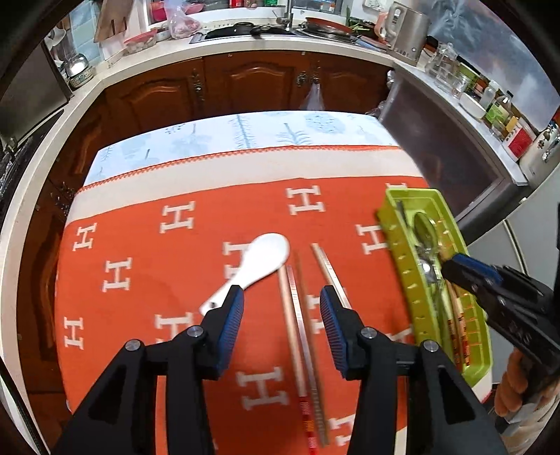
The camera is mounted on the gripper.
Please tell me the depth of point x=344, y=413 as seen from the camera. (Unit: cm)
17.2 centimeters.
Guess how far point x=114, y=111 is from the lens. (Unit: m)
0.492 meters.
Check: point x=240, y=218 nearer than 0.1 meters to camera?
Nope.
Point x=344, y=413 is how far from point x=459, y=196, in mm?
714 millimeters.
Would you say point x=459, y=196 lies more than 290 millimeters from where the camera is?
Yep.
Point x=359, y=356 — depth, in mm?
67 millimeters.
